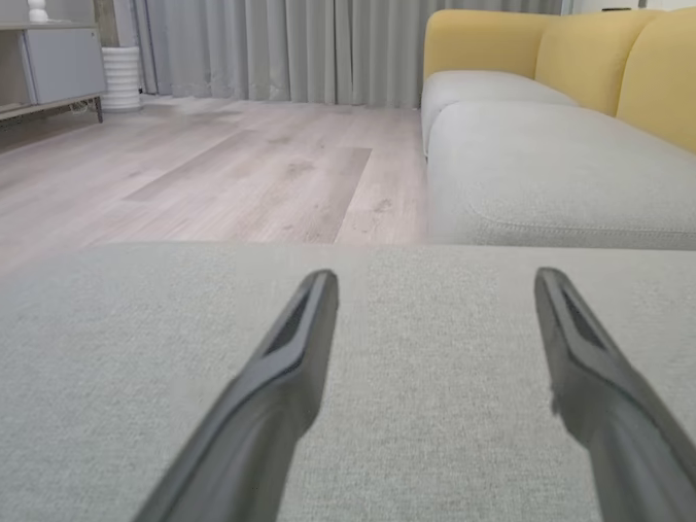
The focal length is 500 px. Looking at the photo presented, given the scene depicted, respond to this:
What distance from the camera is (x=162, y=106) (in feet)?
11.00

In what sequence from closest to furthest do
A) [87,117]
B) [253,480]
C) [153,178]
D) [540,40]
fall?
[253,480]
[153,178]
[540,40]
[87,117]

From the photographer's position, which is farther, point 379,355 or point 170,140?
point 170,140

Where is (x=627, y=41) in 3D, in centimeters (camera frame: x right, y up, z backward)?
(88.6, 70.5, -146.0)

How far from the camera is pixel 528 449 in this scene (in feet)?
0.76

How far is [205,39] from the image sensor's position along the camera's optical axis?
142.03 inches

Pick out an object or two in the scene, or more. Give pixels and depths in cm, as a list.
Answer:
- wood floor (186, 171): 201.1 cm

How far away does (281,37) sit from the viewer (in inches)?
139.09

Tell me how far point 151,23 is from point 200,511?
4.13m

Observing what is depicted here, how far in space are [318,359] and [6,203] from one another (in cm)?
192.6

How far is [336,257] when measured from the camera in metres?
0.45

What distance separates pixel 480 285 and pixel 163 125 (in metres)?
2.76

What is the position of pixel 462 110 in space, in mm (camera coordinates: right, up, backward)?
(321, 427, -1381)

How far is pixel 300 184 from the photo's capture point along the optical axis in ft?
6.14

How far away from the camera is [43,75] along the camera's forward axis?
238.5 cm

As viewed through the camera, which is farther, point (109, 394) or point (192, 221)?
point (192, 221)

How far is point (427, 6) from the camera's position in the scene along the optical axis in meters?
3.31

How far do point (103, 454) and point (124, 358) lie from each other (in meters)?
0.08
